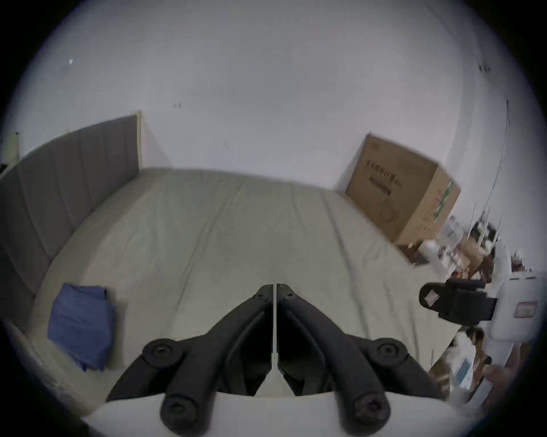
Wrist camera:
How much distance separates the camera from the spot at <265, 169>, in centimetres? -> around 100.3 centimetres
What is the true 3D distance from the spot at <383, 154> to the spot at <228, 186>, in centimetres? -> around 95.1 centimetres
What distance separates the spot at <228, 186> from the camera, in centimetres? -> around 80.5 centimetres
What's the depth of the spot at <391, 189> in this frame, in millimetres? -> around 758 millimetres
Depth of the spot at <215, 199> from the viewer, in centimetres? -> around 67.2 centimetres
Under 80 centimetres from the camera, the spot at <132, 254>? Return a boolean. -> true
